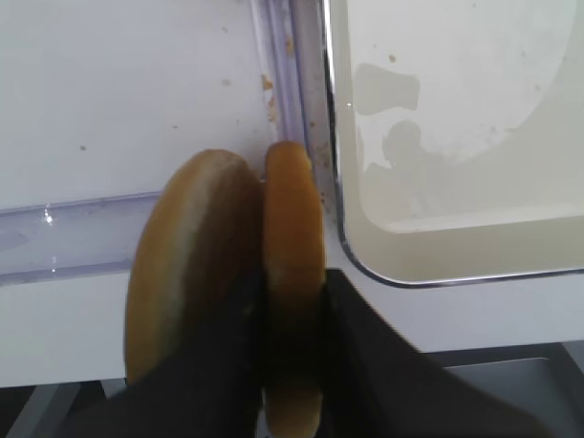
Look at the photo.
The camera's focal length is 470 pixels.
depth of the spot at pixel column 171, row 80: 17 cm
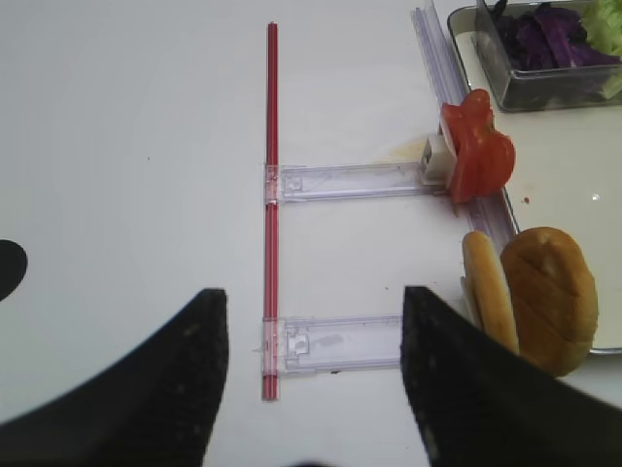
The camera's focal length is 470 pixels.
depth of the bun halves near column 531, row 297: 29 cm
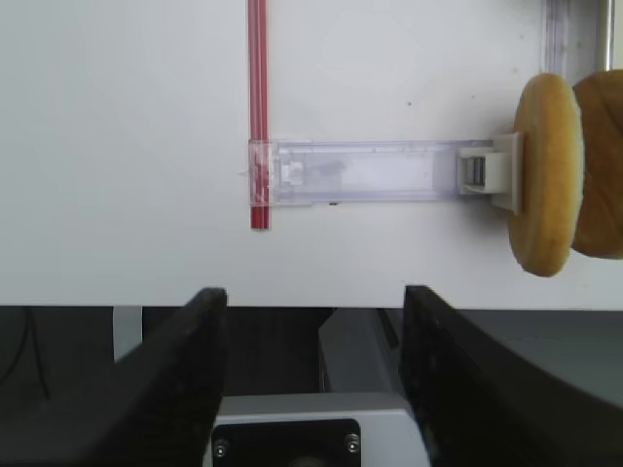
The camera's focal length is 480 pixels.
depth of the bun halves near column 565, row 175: 18 cm
